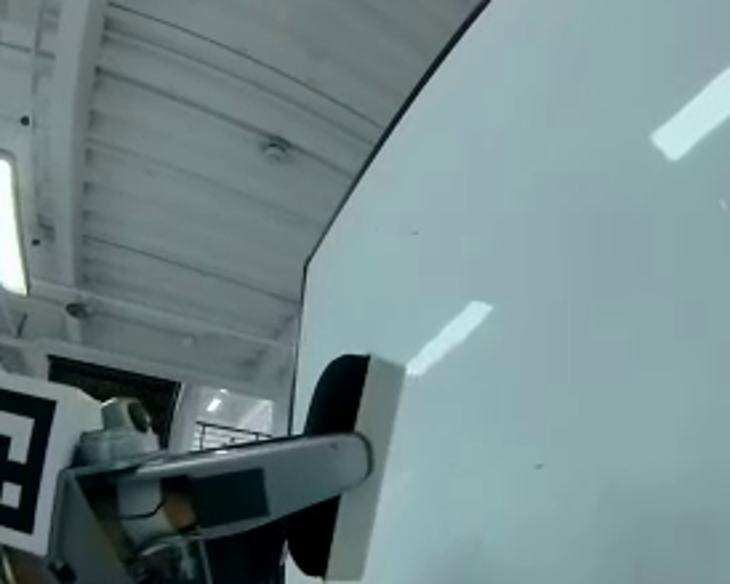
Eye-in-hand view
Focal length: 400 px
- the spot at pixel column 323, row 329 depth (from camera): 58.8 centimetres.
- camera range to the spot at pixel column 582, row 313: 19.3 centimetres.
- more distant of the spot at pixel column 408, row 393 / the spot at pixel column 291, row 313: The spot at pixel column 291, row 313.
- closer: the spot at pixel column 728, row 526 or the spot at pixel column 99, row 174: The spot at pixel column 728, row 526.
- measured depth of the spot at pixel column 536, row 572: 15.7 centimetres.
